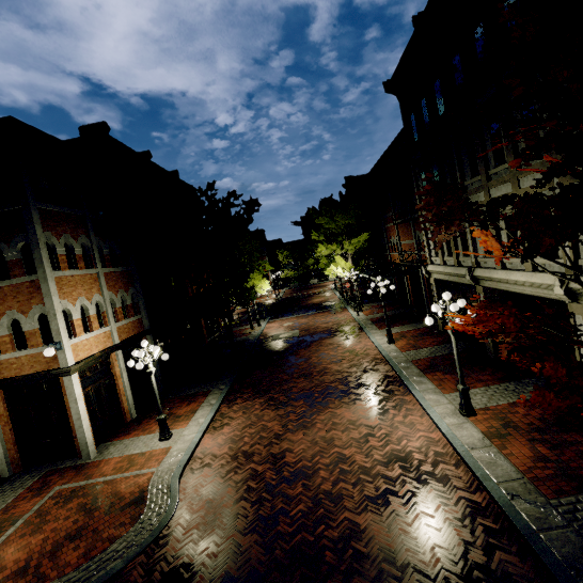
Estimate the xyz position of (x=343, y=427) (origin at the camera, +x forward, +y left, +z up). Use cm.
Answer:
(1124, -170, -438)

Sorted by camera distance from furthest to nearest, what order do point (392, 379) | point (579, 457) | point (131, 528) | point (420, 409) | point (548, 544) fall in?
point (392, 379) > point (420, 409) > point (131, 528) > point (579, 457) > point (548, 544)

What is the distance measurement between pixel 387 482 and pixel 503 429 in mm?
3543

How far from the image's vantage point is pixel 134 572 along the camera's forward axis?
7.44 meters

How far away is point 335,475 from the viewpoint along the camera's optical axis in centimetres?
900

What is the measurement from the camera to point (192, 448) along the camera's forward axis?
38.4 feet

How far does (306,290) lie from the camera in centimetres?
5495

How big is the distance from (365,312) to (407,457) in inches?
762

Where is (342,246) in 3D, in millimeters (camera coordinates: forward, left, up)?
(27659, -4194, 3735)

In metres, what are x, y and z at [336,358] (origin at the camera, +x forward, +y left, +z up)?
(18.30, -2.45, -3.53)

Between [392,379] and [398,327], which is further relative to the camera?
[398,327]

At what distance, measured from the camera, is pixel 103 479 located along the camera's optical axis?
36.2ft

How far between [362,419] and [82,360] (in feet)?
33.6

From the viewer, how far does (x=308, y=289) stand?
56.2m

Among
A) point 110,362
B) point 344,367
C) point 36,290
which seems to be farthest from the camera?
point 344,367

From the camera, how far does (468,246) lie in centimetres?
1393

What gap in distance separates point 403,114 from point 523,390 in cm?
1423

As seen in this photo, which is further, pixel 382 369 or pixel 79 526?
pixel 382 369

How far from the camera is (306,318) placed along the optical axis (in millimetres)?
31243

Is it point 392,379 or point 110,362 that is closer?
point 392,379

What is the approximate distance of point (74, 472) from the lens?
39.3ft

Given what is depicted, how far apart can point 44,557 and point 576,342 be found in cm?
1170

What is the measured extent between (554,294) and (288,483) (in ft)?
28.8
